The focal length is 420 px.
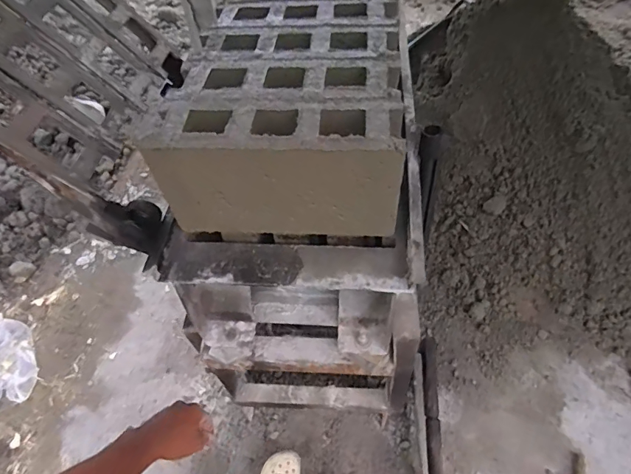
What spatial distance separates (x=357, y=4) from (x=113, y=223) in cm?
67.6

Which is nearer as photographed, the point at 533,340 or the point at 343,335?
the point at 343,335

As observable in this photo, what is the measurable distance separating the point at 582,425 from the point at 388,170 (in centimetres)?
118.8

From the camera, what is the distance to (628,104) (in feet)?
5.505

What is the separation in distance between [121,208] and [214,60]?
1.069ft

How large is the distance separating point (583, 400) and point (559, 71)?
3.882 feet

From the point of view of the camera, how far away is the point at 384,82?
0.715 metres

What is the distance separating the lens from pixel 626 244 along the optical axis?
146.2 cm

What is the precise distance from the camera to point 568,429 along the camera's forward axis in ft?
4.267

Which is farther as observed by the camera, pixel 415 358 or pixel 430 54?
pixel 430 54

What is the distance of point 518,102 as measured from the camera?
5.450 feet

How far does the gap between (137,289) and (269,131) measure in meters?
1.308

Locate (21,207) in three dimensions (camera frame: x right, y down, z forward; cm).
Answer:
(-140.1, -13.9, 201.3)

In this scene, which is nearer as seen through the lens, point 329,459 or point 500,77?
point 329,459

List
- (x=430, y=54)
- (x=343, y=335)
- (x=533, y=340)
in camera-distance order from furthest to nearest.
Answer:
(x=430, y=54)
(x=533, y=340)
(x=343, y=335)

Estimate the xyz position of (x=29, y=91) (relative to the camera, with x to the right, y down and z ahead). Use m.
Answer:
(-0.500, -0.255, 0.741)

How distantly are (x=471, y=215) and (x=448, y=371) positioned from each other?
0.604 meters

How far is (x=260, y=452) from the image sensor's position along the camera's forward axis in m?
1.292

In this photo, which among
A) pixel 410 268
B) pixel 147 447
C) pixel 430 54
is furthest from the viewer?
pixel 430 54

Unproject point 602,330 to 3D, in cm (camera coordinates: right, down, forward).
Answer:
(98.9, 32.1, 145.8)

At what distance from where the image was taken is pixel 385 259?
76.5cm

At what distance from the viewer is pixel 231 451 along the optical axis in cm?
132.0

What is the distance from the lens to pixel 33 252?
1896 millimetres
